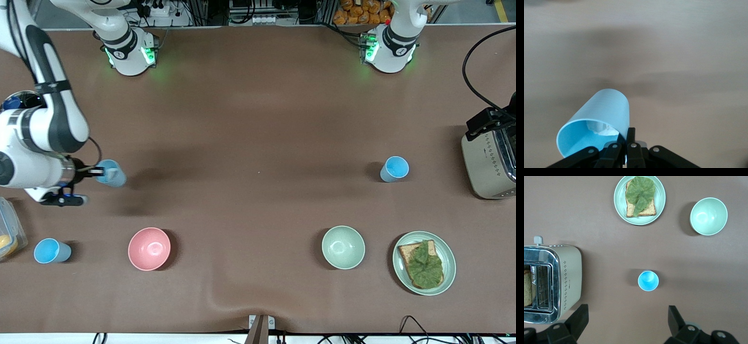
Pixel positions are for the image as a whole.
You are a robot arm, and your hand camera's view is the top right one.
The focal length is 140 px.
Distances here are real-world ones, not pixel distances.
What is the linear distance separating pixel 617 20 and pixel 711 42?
0.169 metres

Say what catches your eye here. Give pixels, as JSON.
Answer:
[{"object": "held cup", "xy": [601, 122]}]

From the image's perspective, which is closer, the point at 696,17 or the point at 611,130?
the point at 611,130

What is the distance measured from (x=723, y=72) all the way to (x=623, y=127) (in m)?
0.229

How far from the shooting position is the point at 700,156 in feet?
1.197

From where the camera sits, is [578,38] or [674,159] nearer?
[674,159]

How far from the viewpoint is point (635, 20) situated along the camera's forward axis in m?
0.228

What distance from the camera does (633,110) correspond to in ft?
0.997

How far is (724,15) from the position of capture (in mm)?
221

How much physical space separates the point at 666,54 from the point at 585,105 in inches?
6.60

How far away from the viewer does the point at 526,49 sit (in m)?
0.252

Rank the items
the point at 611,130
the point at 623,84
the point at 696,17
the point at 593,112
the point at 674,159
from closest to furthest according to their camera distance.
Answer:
the point at 674,159
the point at 593,112
the point at 611,130
the point at 696,17
the point at 623,84

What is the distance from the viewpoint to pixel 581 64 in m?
0.262

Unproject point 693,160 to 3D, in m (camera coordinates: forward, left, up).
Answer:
(0.371, -0.156, -0.209)

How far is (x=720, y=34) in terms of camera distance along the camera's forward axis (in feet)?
0.767

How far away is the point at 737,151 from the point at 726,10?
345 millimetres

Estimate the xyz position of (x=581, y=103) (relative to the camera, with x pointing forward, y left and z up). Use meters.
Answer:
(0.299, 0.122, -0.042)

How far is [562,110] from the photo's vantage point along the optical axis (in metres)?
0.310
